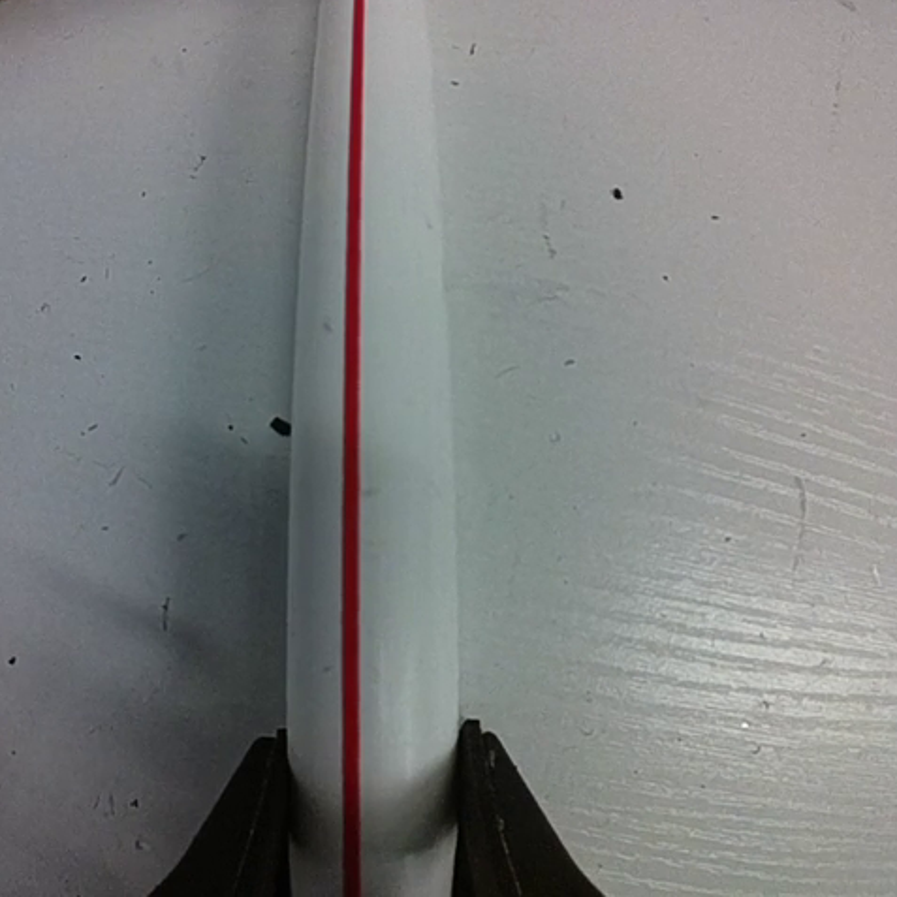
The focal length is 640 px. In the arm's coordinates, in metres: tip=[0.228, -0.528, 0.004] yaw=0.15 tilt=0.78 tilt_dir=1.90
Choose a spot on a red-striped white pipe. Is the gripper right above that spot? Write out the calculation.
Red-striped white pipe: pixel (371, 666)
Going straight down, the gripper lands at: (384, 758)
Offset right in the picture ≈ -0.001 m
Offset up in the picture ≈ 0.016 m
Picture right, in the arm's axes = (cos(yaw), sin(yaw)) = (cos(0.15), sin(0.15)) = (0.989, 0.149)
Picture up, in the arm's axes = (-sin(yaw), cos(yaw)) = (-0.149, 0.989)
Move = offset right × picture right + offset up × picture up = -0.001 × (0.989, 0.149) + 0.016 × (-0.149, 0.989) = (-0.003, 0.016) m
Goal = tip + move = (0.228, -0.528) + (-0.003, 0.016) = (0.225, -0.512) m
Distance to move = √((-0.003)² + 0.016²) = 0.016 m
Lined up (within 0.02 m)? 0.016 < 0.02, so yes
